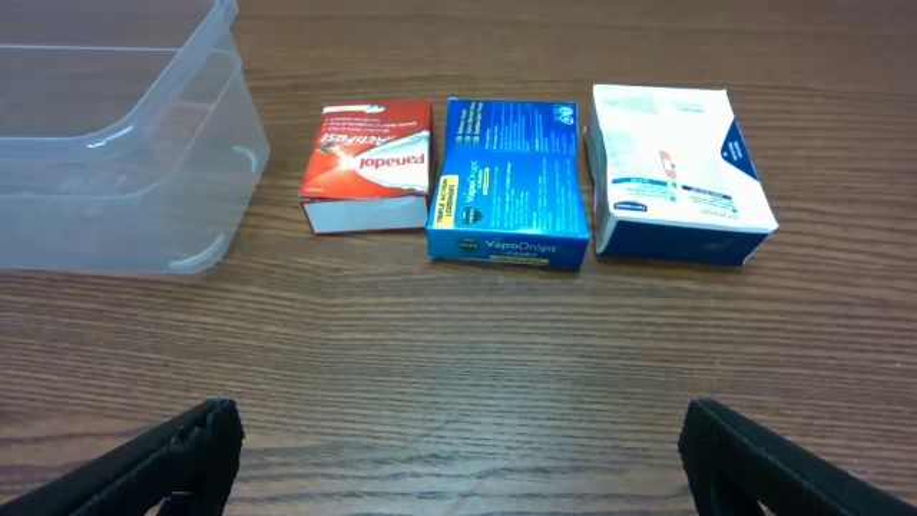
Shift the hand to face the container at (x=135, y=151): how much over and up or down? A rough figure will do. 127 millimetres to the left and 33 millimetres up.
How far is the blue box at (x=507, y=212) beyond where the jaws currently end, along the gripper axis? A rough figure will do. 153 millimetres.
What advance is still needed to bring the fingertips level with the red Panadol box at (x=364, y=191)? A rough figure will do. 171 millimetres.
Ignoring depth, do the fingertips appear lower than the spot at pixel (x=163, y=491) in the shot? No.
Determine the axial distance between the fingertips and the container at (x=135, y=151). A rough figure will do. 110 millimetres.
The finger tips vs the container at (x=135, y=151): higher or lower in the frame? Lower.
